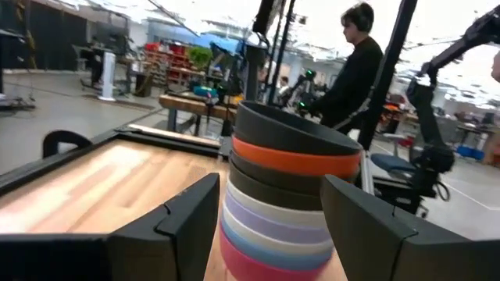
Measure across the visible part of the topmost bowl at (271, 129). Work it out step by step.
True size ≈ 12.8 cm
Edge pixels: (236, 118), (358, 152)
Apparent size = √((358 − 236)² + (152 − 118)²) = 127 px
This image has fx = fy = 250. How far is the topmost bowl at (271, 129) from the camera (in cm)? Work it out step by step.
Depth = focal length × true size ÷ apparent size = 250 × 12.8 ÷ 127 = 25.2 cm
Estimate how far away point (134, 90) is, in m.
5.622
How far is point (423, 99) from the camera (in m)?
0.774
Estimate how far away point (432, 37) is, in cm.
436.9
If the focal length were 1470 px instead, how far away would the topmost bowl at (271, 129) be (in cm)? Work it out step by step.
Depth = focal length × true size ÷ apparent size = 1470 × 12.8 ÷ 127 = 148.2 cm
